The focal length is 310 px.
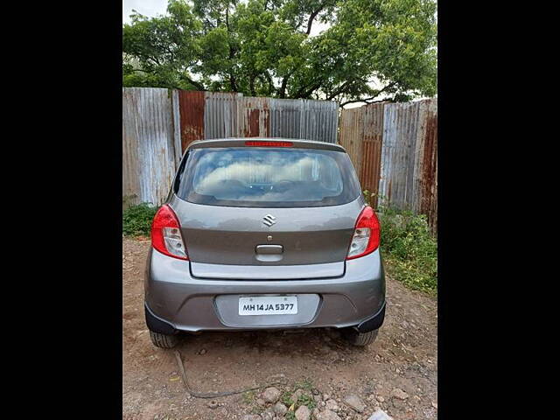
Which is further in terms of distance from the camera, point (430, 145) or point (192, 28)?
point (192, 28)

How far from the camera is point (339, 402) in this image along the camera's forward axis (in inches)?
77.6

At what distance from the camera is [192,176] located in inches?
84.3

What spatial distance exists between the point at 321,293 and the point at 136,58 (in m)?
13.1

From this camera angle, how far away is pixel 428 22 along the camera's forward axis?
394 inches

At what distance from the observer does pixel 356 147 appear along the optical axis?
6266mm

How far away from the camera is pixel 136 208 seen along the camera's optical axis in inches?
228

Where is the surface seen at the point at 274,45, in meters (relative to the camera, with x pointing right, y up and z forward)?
(-0.20, 5.75, 10.64)

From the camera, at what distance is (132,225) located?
17.8ft

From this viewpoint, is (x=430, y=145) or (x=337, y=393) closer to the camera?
(x=337, y=393)

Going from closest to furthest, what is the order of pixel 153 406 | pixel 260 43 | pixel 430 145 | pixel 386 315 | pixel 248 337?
pixel 153 406, pixel 248 337, pixel 386 315, pixel 430 145, pixel 260 43

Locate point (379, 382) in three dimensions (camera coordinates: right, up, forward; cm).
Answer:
(70, -122, 216)

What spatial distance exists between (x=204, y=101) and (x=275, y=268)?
4.99 metres

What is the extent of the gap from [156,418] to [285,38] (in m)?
11.3

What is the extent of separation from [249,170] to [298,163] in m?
0.37

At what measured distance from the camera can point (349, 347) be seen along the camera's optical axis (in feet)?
8.23

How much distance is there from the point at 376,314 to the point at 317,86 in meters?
10.9

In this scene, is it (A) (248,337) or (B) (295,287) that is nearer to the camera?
(B) (295,287)

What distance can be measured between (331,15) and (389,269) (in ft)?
37.5

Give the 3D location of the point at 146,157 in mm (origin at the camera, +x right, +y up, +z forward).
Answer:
(-2570, 1003, 5883)

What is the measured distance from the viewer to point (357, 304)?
6.69 feet

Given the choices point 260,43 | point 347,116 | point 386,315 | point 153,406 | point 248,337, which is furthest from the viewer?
point 260,43

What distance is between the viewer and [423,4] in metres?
9.80
